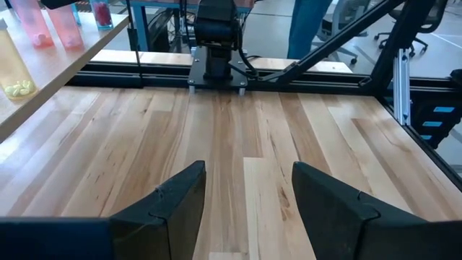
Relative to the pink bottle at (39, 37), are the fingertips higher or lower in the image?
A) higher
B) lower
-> B) lower
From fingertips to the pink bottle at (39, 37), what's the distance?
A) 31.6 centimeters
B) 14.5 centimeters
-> A) 31.6 centimeters
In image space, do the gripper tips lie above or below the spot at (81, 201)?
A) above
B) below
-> A) above
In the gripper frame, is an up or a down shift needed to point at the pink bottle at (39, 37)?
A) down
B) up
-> B) up
